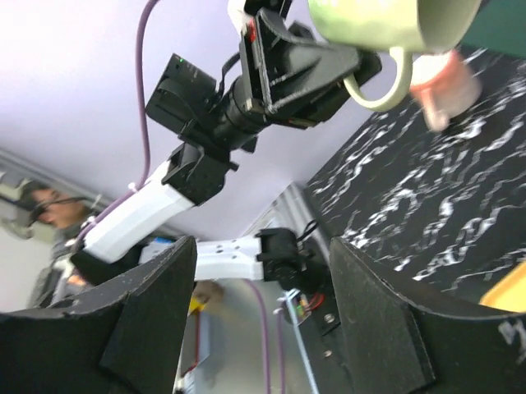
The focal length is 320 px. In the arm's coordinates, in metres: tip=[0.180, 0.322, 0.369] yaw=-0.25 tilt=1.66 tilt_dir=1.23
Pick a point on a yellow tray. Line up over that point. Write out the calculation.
Yellow tray: at (506, 295)
Where the gripper would land: right of the image
Offset right in the image ~ 0.029 m (as if seen from straight overhead; perspective puts the point's pixel left of the landing spot)
Offset up in the image ~ 0.096 m
Image right, in the arm's axes = (cos(yaw), sin(yaw)) = (cos(-0.25), sin(-0.25)) = (0.969, -0.247)
Image up, in the arm's axes = (-sin(yaw), cos(yaw)) = (0.247, 0.969)
Move = offset right * image right + offset up * image up = 0.029 * (0.969, -0.247) + 0.096 * (0.247, 0.969) = (0.052, 0.086) m
Goal = tip + move = (0.180, 0.322) + (0.052, 0.086) = (0.232, 0.408) m
Length of the move = sqrt(0.052**2 + 0.086**2) = 0.100 m
Lined up already (within 0.02 m)? 0.100 >= 0.02, so no
